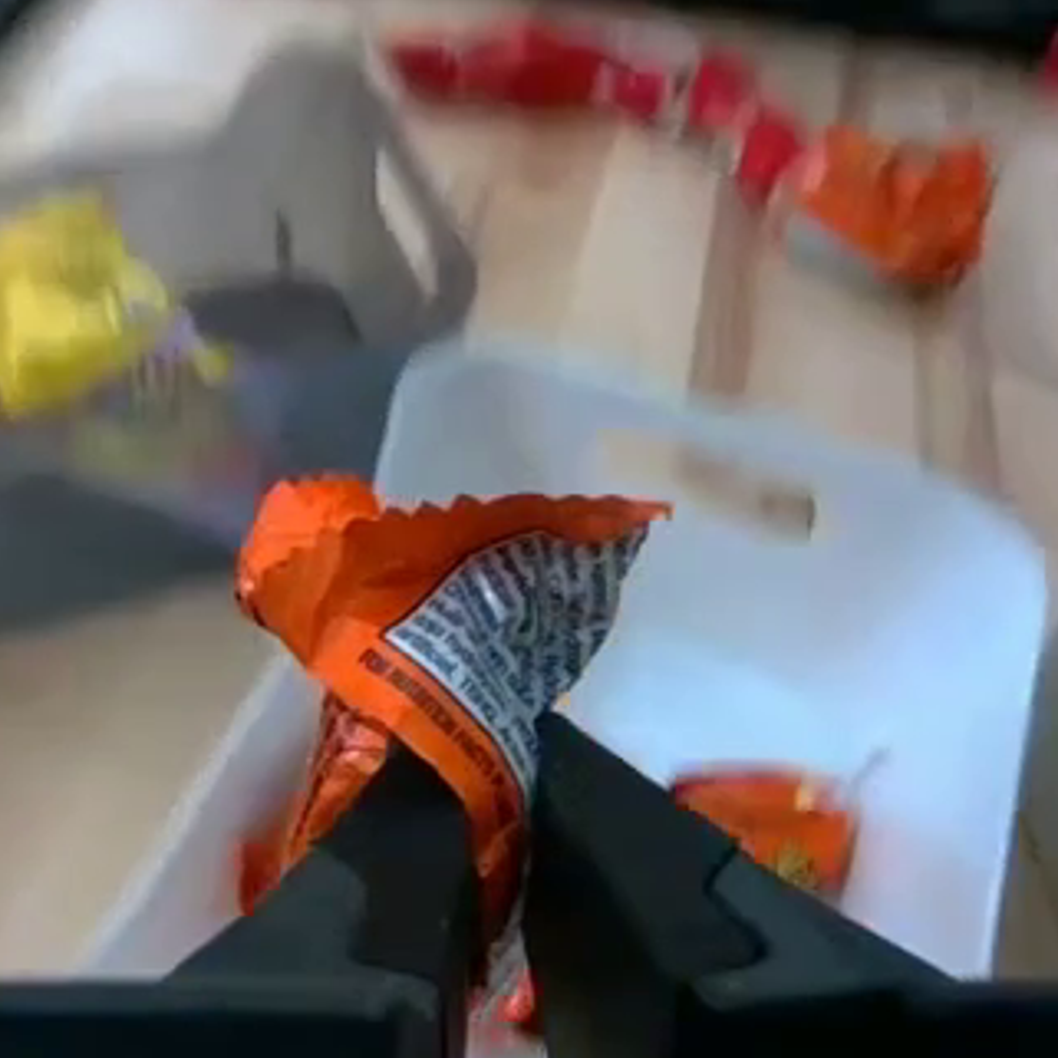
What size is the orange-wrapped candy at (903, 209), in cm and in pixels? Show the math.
True size ≈ 6.7 cm
Edges: (788, 197), (985, 218)
Size in pixels = √((985 − 788)² + (218 − 197)²) = 198 px
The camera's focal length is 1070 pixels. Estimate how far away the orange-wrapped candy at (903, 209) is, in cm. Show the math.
Depth = focal length × true size / size in pixels = 1070 × 6.7 / 198 = 36.2 cm
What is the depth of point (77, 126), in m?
0.436
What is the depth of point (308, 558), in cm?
9.8
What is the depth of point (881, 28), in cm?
48.1
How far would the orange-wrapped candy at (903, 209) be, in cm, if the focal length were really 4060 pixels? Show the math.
Depth = focal length × true size / size in pixels = 4060 × 6.7 / 198 = 137.4 cm
